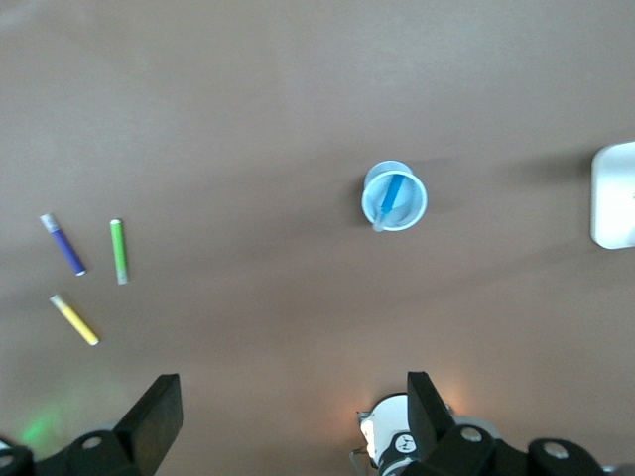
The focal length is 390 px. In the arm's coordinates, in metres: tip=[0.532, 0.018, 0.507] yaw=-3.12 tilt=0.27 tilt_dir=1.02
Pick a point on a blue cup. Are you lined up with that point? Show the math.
Blue cup: pixel (421, 204)
Going straight down, the gripper lands at: (355, 172)
Offset right in the image ≈ 0.100 m
Offset up in the image ≈ -0.031 m
Image right, in the arm's axes = (cos(yaw), sin(yaw)) = (cos(-3.12), sin(-3.12)) = (-1.000, -0.022)
Image up, in the arm's axes = (-sin(yaw), cos(yaw)) = (0.022, -1.000)
Move = offset right × image right + offset up × image up = 0.100 × (-1.000, -0.022) + (-0.031) × (0.022, -1.000) = (-0.101, 0.029) m
Goal = tip + move = (0.532, 0.018) + (-0.101, 0.029) = (0.431, 0.047) m
Length of the move = √((-0.101)² + 0.029²) = 0.105 m
Lined up (within 0.02 m)? 0.105 ≥ 0.02, so no
